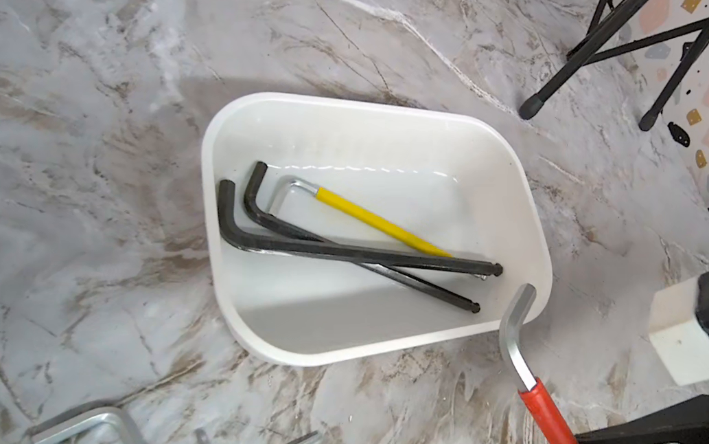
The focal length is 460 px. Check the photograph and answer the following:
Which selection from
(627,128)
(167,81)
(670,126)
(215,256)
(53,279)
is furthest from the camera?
(670,126)

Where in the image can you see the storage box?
(363,101)

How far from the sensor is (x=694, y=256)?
524mm

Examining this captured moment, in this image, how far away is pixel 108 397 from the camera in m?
0.28

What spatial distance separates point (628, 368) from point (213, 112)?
42.9cm

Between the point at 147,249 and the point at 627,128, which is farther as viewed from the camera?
the point at 627,128

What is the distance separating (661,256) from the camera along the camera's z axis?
1.640ft

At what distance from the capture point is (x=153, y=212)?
1.063ft

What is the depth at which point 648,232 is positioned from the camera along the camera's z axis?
1.659 feet

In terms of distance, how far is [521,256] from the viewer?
0.36 m

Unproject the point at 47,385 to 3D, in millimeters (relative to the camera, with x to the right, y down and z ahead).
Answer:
(-155, 81, 272)

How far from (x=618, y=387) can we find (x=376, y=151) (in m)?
0.31

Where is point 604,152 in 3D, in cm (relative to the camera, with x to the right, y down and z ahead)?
(30.9, -8.0, 52.8)

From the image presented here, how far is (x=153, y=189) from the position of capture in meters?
0.33

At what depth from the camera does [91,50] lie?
0.35m

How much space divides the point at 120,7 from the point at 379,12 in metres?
0.22

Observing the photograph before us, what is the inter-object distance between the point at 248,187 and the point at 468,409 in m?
0.22

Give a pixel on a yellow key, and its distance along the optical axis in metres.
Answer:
(377,220), 0.367 metres

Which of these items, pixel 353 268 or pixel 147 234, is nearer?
pixel 147 234
